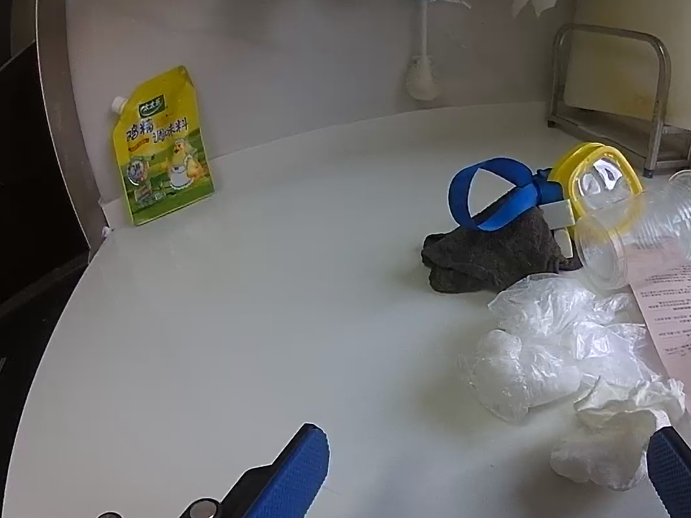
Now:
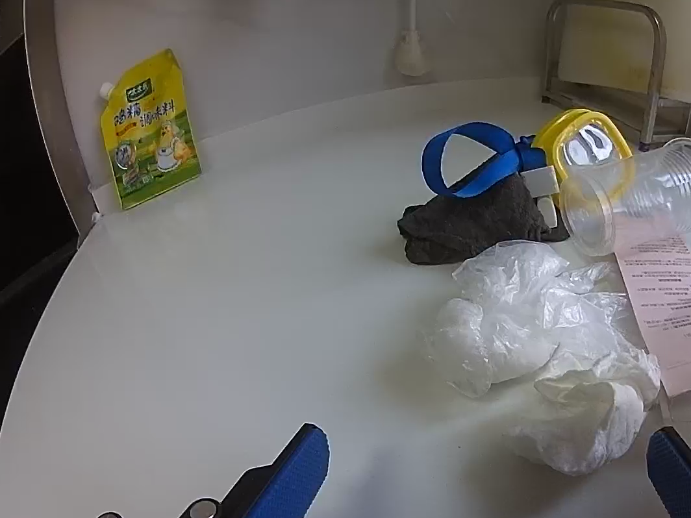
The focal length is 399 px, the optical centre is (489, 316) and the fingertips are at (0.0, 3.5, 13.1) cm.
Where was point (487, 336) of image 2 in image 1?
[525, 365]
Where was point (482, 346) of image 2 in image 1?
[521, 375]
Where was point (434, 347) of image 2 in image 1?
[475, 375]
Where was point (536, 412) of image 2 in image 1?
[575, 435]
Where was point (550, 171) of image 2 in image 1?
[566, 204]
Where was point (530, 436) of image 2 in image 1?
[579, 459]
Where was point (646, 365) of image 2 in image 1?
[676, 392]
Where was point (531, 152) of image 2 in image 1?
[548, 185]
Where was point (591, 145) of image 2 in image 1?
[604, 178]
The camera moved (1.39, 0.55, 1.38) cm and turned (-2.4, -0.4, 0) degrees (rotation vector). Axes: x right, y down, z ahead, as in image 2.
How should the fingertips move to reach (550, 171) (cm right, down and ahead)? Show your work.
In image 1: (566, 204)
Lens distortion: small
Without the rotation = (566, 204) rotated by (2.4, 0.4, 0) degrees = (570, 186)
Disparity in x = 570 - 550 = 20 px
Pixels from centre = 570 - 489 = 81 px
Depth = (focal length * move right - pixels from centre * move ahead) / disparity = (399 * 1.39 - 81 * 1.38) / 20 = (554.61 - 111.78) / 20 = 442.83 / 20 = 22.1 cm
Right of the camera ~ 3.6 cm
Down from the camera ~ -8.5 cm
From the fingertips = (right, down, depth) - fingertips = (3.6, -8.5, 22.1) - (0.0, 3.5, 13.1) = (3.6, -12.0, 9.0) cm
Would the fingertips close on that exact spot? no
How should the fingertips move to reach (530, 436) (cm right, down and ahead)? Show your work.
In image 1: (579, 459)
Lens distortion: too large to triangulate
Depth ~ 13.6 cm
Right of the camera ~ 1.5 cm
Down from the camera ~ 4.2 cm
From the fingertips = (right, down, depth) - fingertips = (1.5, 4.2, 13.6) - (0.0, 3.5, 13.1) = (1.5, 0.7, 0.5) cm
Would the fingertips close on that exact spot? yes
